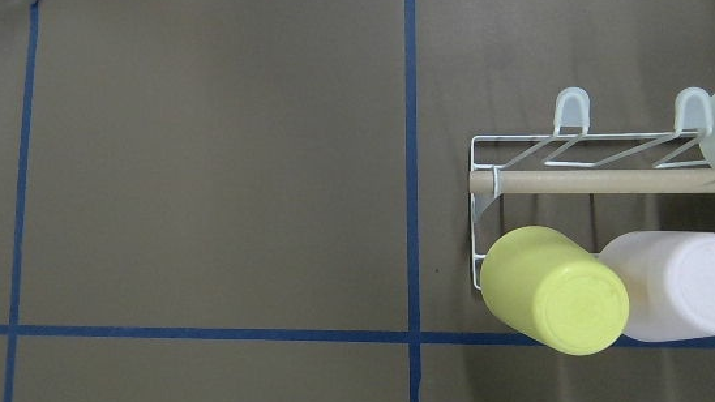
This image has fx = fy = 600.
the cup near (546, 287) estimated length: 3.9 inches.
the cup near (546, 287) width, estimated: 2.5 inches.
depth at the wooden dowel: 13.3 inches.
